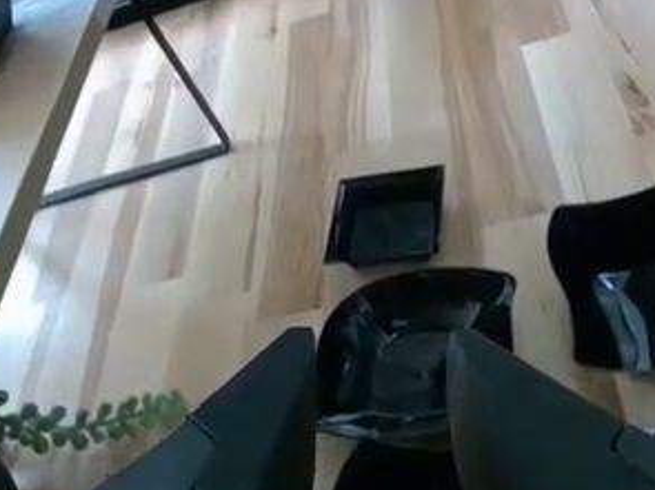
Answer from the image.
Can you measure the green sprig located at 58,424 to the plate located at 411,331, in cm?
21
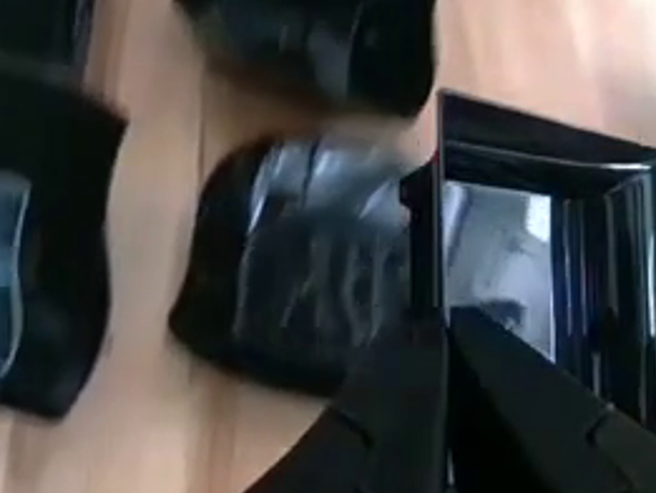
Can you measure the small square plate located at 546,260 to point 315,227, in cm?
12
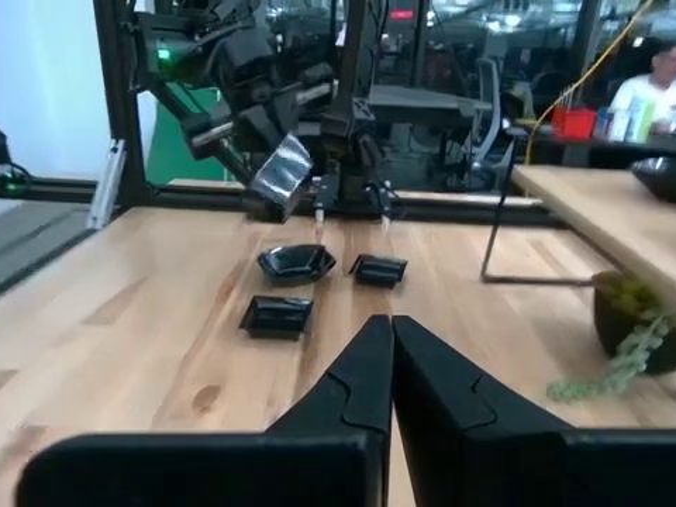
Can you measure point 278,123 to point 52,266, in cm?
31
